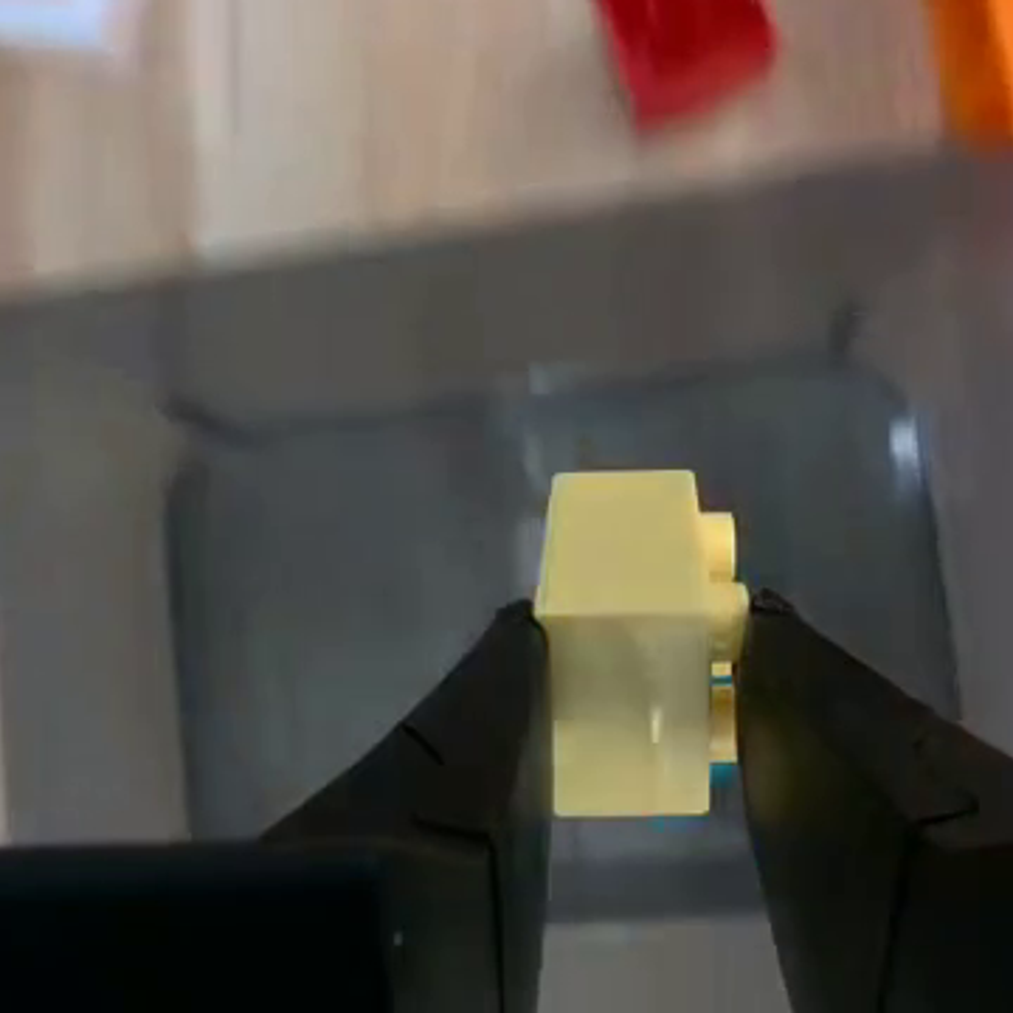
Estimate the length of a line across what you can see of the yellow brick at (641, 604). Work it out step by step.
Real size ≈ 4.4 cm
Opposite edges: (641, 471), (641, 817)
Size in pixels = 817 − 471 = 346 px
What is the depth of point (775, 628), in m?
0.099
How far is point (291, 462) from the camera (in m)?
0.216
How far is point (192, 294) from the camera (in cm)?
22.3
